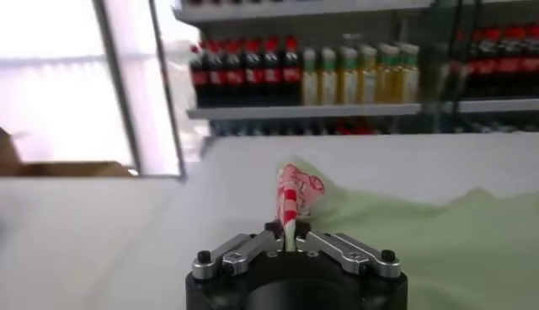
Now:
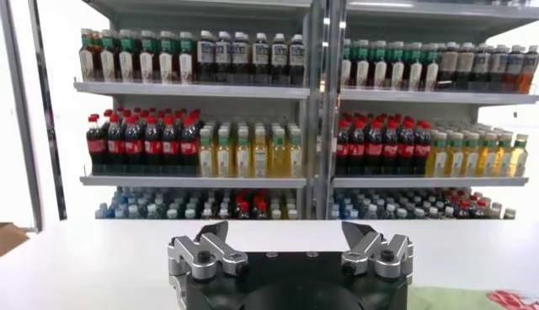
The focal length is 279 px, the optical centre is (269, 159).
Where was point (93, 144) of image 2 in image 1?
[196, 76]
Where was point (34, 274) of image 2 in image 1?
[239, 179]
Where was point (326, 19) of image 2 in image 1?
out of view
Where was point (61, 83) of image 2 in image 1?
[143, 22]
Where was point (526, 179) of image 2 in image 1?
out of view
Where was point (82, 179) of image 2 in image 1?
[187, 112]
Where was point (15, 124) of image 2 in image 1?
[106, 68]
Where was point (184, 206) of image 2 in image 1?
hidden
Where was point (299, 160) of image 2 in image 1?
[414, 83]
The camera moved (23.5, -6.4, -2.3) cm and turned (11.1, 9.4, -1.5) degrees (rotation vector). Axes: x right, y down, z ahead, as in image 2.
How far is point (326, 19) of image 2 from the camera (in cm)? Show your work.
Match in image 1: out of view, so can't triangulate
Depth ≈ 93.5 cm
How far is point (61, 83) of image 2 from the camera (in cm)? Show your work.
Match in image 1: (143, 22)
Lens distortion: small
Without the rotation = (143, 22) rotated by (-11.1, -9.4, 1.5) degrees = (99, 71)
Disparity in x = 99 − 61 = 38 px
Pixels from centre = 99 − 269 = -170 px
Depth = (focal length × move right − pixels from centre × move ahead) ÷ disparity = (279 × 23.5 − (-170) × (-2.3)) ÷ 38 = (6556.5 − 391) ÷ 38 = 6165.5 ÷ 38 = 162.2 cm
